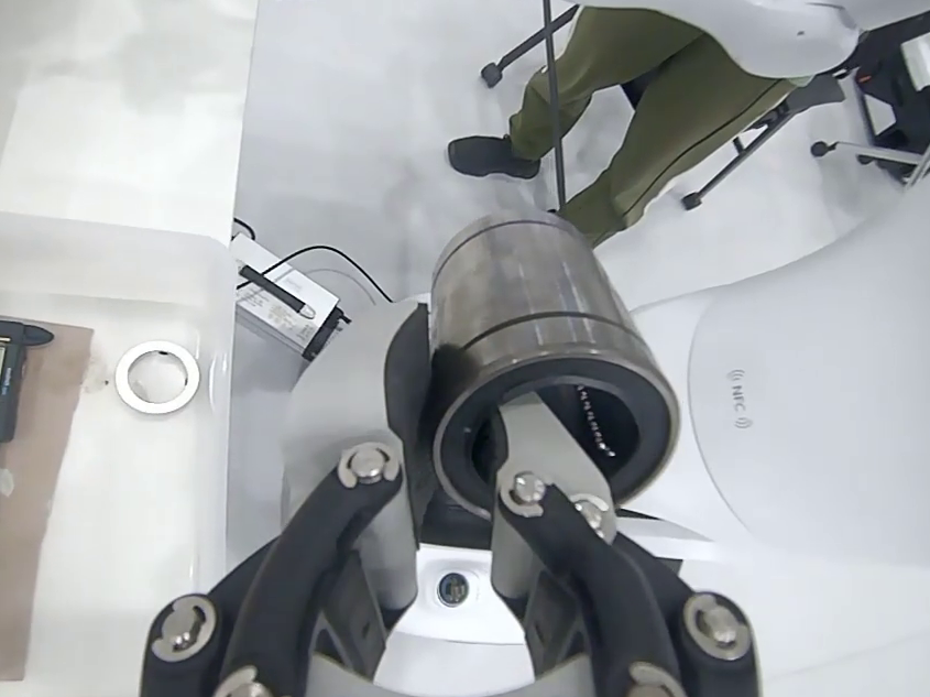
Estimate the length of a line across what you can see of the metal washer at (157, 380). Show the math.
Real size ≈ 5.1 cm
Edge pixels: (157, 340), (157, 415)
Apparent size = 415 − 340 = 75 px
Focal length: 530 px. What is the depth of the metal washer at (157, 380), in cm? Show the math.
Distance = focal length × real size / apparent size = 530 × 5.1 / 75 = 36.0 cm
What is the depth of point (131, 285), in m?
0.355
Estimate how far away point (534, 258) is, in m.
0.136
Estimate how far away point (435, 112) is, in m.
1.433
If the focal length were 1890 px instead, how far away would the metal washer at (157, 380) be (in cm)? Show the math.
Distance = focal length × real size / apparent size = 1890 × 5.1 / 75 = 128.5 cm
